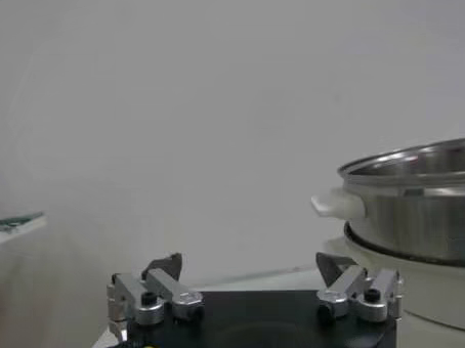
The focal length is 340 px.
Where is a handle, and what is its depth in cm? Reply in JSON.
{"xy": [337, 204], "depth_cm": 34.1}
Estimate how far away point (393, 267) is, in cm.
30.1
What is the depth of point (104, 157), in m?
0.694
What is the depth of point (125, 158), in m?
0.691
